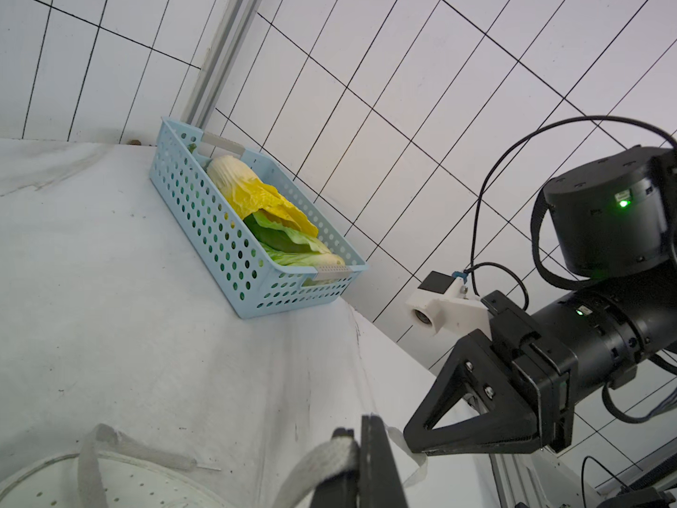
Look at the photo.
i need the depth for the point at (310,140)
54.4 centimetres
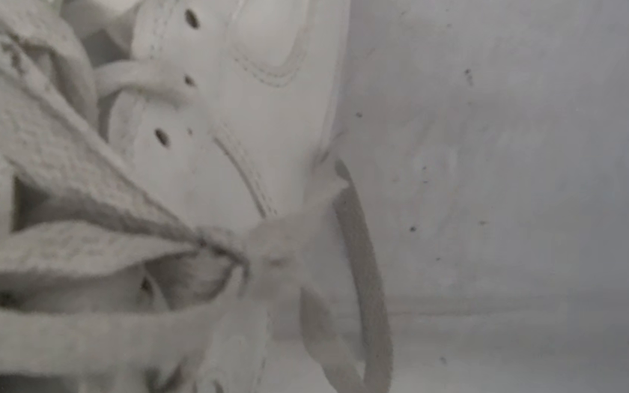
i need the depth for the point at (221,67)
10.1 centimetres
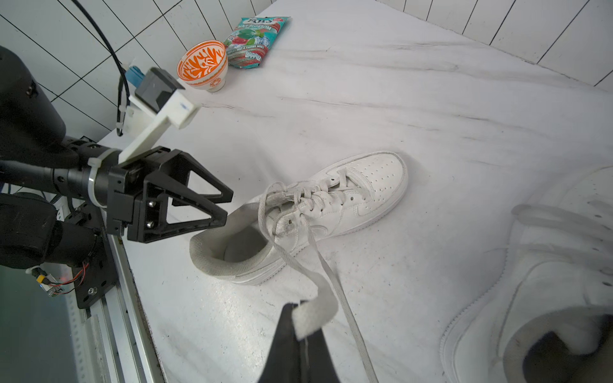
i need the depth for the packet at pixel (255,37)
48.8 centimetres
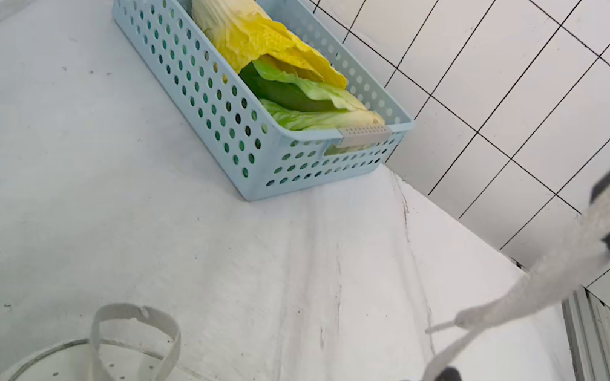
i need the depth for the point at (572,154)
47.4 centimetres
